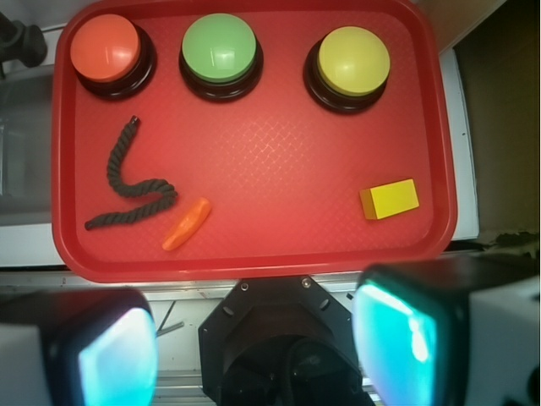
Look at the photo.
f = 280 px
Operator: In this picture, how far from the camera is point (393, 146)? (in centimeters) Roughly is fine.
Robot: Roughly 31 centimeters
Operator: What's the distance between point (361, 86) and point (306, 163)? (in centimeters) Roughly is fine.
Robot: Roughly 9 centimeters
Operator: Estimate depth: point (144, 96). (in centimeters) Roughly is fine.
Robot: Roughly 30 centimeters
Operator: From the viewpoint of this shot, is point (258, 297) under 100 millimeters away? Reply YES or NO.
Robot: NO
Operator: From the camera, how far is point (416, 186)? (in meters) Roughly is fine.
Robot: Roughly 0.30 meters
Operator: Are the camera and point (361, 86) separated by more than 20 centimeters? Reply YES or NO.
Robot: YES
